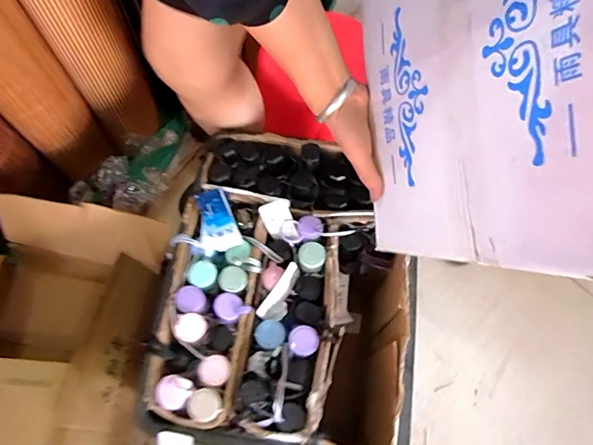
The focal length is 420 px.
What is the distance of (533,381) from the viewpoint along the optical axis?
845mm

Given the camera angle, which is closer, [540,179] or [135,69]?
[540,179]

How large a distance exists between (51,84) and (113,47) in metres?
0.150

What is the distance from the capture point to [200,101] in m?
0.627

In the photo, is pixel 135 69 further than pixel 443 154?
Yes

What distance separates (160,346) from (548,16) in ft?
1.749

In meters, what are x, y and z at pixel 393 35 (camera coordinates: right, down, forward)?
(0.092, -0.179, 0.415)

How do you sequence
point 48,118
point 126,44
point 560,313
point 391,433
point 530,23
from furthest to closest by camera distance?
point 560,313, point 126,44, point 48,118, point 391,433, point 530,23

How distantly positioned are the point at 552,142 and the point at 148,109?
0.852 meters

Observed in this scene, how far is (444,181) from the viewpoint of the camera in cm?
38.1

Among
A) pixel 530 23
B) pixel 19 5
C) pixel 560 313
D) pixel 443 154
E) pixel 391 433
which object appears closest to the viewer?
pixel 530 23

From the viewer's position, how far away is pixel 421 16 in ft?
1.244

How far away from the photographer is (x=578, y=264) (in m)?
0.275

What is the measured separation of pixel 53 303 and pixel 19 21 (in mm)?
514

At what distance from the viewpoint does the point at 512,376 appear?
842 millimetres

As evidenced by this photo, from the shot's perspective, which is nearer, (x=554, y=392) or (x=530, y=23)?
(x=530, y=23)

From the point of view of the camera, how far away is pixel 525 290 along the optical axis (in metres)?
0.918

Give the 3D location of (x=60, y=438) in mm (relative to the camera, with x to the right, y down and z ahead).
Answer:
(-333, 305, 555)

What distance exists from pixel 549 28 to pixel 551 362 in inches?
31.41

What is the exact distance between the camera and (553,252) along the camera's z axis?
0.292m

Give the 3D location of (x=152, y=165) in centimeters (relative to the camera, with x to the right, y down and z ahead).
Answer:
(-33.6, -13.2, 94.6)

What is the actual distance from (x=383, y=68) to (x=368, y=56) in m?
0.032

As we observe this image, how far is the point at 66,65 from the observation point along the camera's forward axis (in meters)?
0.730
